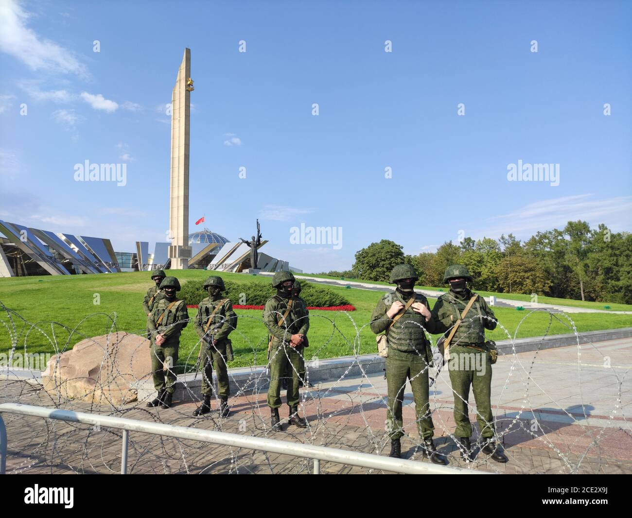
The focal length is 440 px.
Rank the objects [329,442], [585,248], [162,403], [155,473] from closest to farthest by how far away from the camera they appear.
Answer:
[155,473], [329,442], [162,403], [585,248]

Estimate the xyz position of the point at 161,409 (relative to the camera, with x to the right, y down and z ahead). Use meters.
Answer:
(-2.60, 2.54, 7.46)

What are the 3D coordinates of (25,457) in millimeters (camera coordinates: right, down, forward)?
(-3336, 2271, 5082)

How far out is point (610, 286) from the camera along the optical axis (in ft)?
239

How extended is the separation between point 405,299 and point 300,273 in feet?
184

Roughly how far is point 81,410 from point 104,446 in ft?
6.72

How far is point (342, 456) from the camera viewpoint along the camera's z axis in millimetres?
2426

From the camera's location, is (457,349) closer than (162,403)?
Yes

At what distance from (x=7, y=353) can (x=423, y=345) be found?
11.9 metres

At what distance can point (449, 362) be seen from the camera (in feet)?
17.1

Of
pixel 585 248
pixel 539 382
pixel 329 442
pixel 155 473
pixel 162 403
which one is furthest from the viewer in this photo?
pixel 585 248

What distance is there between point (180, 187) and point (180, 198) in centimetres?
113

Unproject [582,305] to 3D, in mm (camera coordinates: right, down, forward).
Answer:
(25182, 4439, 41938)

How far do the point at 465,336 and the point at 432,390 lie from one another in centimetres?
435

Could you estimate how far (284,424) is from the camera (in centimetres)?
656

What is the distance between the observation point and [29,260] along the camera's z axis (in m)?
50.9

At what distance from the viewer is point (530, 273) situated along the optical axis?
2709 inches

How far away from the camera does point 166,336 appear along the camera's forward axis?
7488 millimetres

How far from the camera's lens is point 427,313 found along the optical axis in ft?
16.9

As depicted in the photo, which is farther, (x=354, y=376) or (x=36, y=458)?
(x=354, y=376)

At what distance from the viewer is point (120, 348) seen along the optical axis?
8.77 meters
